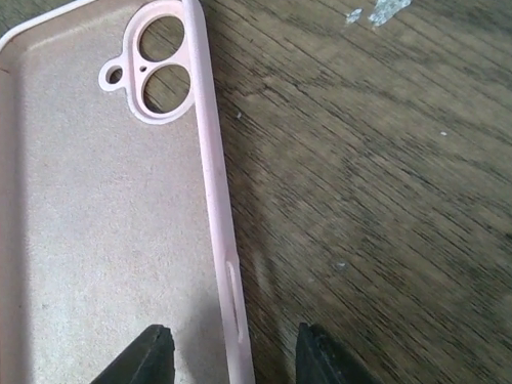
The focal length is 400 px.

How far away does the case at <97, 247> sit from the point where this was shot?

around 11.8 cm

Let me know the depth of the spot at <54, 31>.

around 13.5 cm

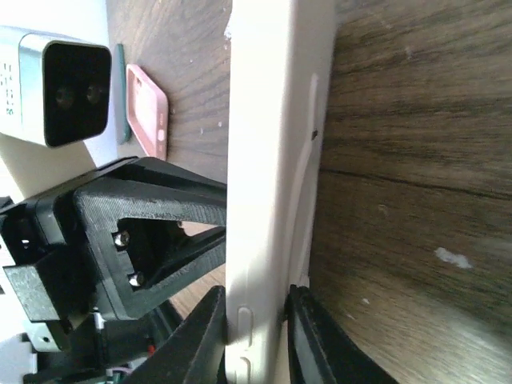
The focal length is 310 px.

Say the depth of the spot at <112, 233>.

around 13.5 cm

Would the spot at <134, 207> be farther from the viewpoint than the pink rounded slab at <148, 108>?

no

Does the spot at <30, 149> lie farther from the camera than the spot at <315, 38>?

yes

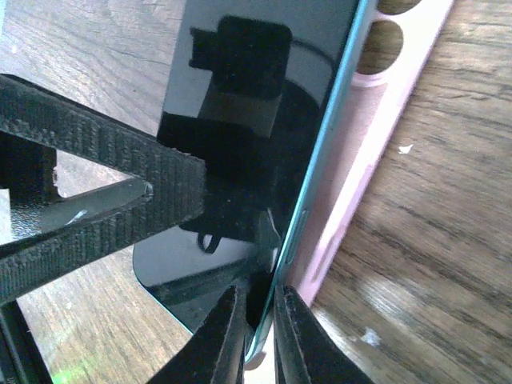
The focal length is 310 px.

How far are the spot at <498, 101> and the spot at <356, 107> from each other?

around 3.4 cm

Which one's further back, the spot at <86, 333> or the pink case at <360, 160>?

the spot at <86, 333>

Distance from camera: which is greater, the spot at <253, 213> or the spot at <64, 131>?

the spot at <253, 213>

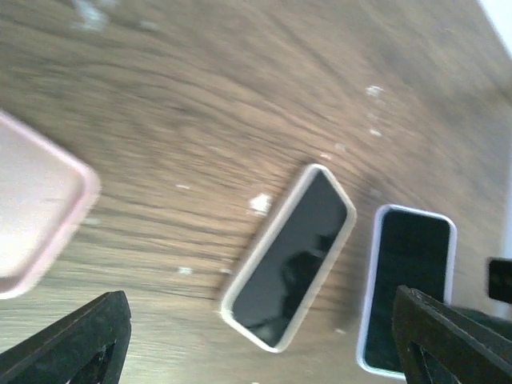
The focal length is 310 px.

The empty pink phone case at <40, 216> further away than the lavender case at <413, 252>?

no

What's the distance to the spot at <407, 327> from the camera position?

around 8.7 cm

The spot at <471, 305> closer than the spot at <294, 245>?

no

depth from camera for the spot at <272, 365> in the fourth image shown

around 26.4 cm

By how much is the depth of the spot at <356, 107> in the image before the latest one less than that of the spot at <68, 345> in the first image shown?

2.2 cm

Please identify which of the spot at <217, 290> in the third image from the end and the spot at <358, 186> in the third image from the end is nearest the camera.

the spot at <217, 290> in the third image from the end

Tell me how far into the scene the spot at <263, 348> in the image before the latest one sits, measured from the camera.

around 11.3 cm

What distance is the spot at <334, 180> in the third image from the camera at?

around 9.7 cm

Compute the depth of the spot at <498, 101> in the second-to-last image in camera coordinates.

around 7.6 cm

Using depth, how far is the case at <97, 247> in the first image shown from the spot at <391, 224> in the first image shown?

around 8.4 cm

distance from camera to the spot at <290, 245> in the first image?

around 10.4 cm

